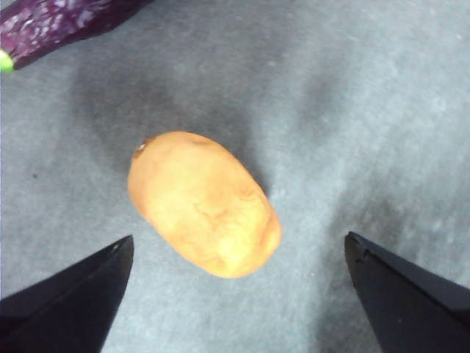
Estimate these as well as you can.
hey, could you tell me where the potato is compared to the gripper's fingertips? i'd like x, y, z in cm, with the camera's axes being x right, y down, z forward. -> -1.8, -1.4, 2.5
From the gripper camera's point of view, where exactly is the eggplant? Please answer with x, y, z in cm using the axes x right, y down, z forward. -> -8.3, -6.9, 15.2
